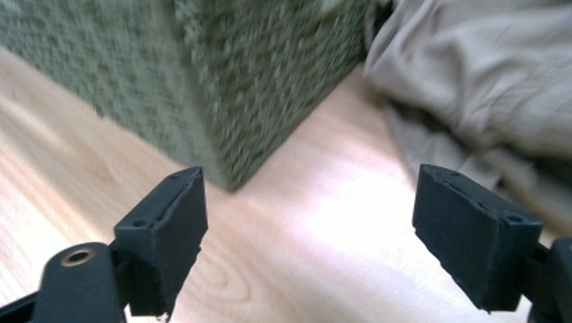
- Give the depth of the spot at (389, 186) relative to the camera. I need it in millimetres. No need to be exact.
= 189
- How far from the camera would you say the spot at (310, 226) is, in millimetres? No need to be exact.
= 176
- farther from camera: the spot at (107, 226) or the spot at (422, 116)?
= spot at (422, 116)
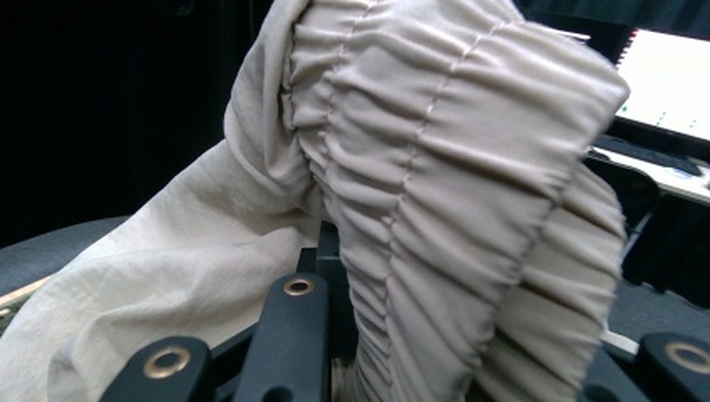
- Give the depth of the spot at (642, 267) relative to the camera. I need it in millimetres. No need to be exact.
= 1902
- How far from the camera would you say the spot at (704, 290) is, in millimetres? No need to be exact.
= 1828
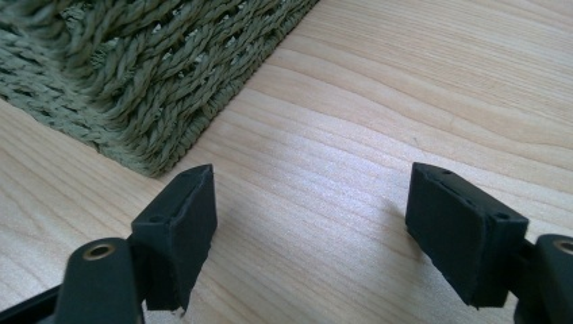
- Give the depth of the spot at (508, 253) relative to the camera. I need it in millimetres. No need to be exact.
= 63
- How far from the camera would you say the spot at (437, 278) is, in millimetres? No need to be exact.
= 107
